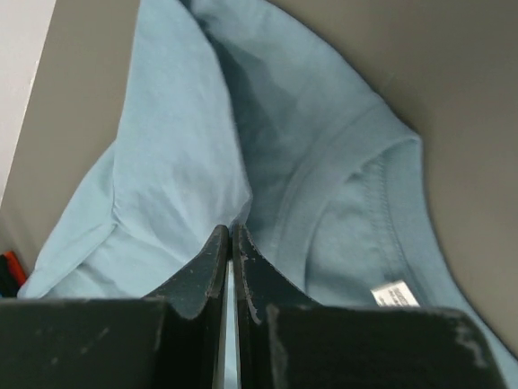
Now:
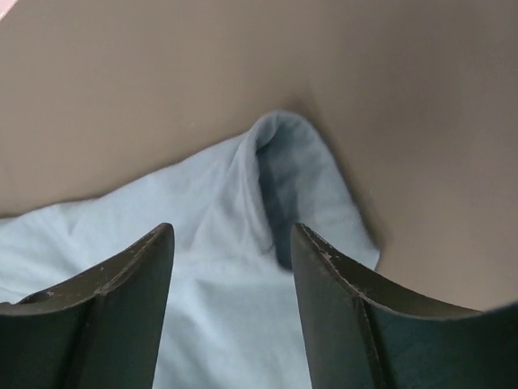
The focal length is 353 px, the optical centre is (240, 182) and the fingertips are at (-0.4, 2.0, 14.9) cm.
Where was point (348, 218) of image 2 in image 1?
[373, 109]
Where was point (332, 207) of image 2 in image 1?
[349, 102]
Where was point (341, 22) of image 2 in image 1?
out of view
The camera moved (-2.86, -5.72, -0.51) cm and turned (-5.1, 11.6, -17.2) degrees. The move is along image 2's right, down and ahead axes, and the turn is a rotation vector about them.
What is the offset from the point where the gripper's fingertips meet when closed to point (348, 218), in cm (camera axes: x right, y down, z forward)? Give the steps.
Match in image 1: (373, 109)
Lens distortion: small
Corrected for the turn = (373, 109) rotated by (5.1, -11.6, 17.2) degrees = (318, 112)
Parallax in y = 112 - 218 = -106 px
Pixels from centre = 112 - 182 = -70 px
Depth = (focal length * move down - pixels from centre * move ahead) / parallax = (353 * (-5.72) - (-70) * (-0.51)) / (-106) = (-2019.16 - 35.7) / (-106) = -2054.86 / (-106) = 19.4 cm
Right of the camera = (x - centre x) * depth / focal length = (348 - 240) * 19.4 / 353 = 5.9 cm
Down from the camera = (y - centre y) * depth / focal length = (218 - 182) * 19.4 / 353 = 2.0 cm
From the fingertips = (right, down, depth) - fingertips = (5.9, 2.0, 19.4) - (-0.4, 2.0, 14.9) = (6.3, 0.0, 4.5) cm
Would the fingertips close on that exact spot? no
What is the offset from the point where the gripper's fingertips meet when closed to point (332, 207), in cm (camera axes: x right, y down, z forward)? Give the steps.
Match in image 1: (349, 102)
Lens distortion: small
Corrected for the turn = (349, 102) rotated by (5.1, -11.6, 17.2) degrees = (299, 98)
Parallax in y = 98 - 207 = -109 px
Pixels from centre = 98 - 182 = -84 px
Depth = (focal length * move down - pixels from centre * move ahead) / parallax = (353 * (-5.72) - (-84) * (-0.51)) / (-109) = (-2019.16 - 42.84) / (-109) = -2062 / (-109) = 18.9 cm
Right of the camera = (x - centre x) * depth / focal length = (332 - 240) * 18.9 / 353 = 4.9 cm
Down from the camera = (y - centre y) * depth / focal length = (207 - 182) * 18.9 / 353 = 1.3 cm
From the fingertips = (right, down, depth) - fingertips = (4.9, 1.3, 18.9) - (-0.4, 2.0, 14.9) = (5.3, -0.7, 4.0) cm
Would the fingertips close on that exact spot? no
